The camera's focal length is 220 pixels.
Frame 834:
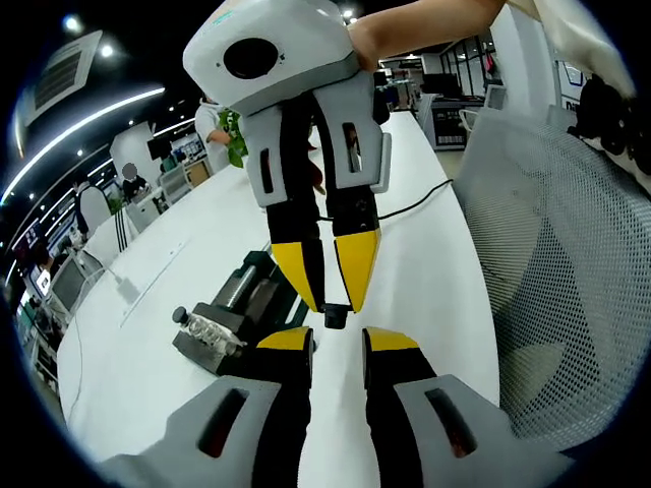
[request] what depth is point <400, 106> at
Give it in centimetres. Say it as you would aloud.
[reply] four hundred nineteen centimetres
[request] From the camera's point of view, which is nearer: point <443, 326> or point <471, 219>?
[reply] point <443, 326>
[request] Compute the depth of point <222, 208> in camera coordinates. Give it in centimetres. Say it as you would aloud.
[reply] fifty-seven centimetres
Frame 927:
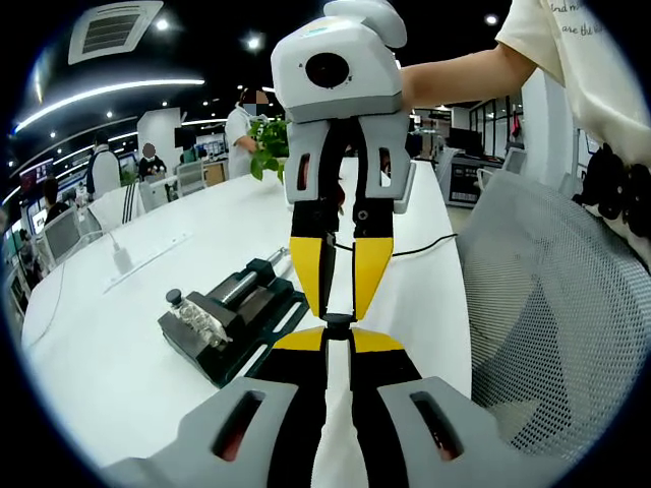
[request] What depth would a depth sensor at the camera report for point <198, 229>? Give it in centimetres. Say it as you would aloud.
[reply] fifty centimetres
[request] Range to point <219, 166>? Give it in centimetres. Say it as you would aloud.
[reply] four hundred five centimetres
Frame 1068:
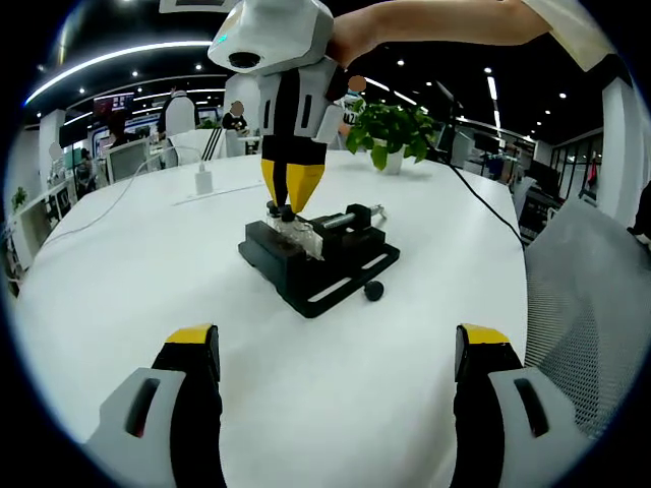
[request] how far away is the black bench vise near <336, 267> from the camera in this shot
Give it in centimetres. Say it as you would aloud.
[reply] twenty-one centimetres
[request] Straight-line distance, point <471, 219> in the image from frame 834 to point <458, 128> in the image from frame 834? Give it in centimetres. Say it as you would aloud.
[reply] two hundred seventy-seven centimetres
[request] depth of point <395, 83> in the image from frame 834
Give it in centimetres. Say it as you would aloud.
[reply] four hundred one centimetres
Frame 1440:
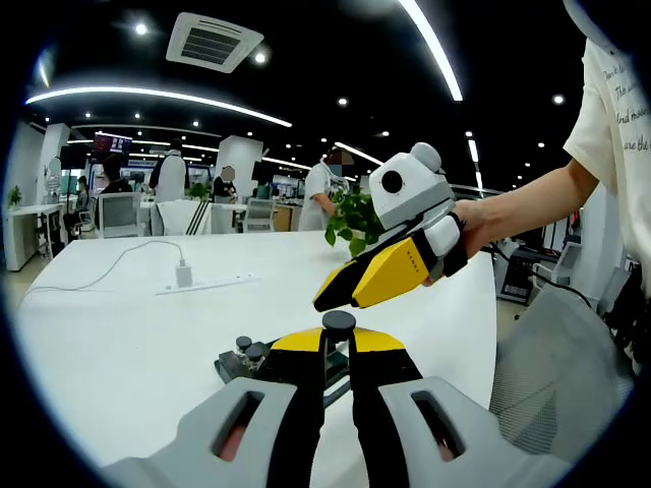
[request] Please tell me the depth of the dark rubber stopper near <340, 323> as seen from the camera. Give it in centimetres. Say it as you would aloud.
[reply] eleven centimetres
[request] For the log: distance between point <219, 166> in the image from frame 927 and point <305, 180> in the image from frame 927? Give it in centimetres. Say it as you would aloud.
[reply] four hundred eighty-five centimetres
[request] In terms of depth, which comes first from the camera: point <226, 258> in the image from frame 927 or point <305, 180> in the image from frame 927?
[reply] point <305, 180> in the image from frame 927
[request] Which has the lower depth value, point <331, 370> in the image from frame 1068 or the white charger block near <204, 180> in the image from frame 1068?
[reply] point <331, 370> in the image from frame 1068
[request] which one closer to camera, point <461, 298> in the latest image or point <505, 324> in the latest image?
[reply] point <461, 298> in the latest image
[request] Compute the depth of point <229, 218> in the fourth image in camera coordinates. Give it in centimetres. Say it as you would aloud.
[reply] three hundred nine centimetres
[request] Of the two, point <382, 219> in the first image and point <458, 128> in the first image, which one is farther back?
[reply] point <458, 128> in the first image
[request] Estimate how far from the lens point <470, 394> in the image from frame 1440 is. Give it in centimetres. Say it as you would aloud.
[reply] nineteen centimetres
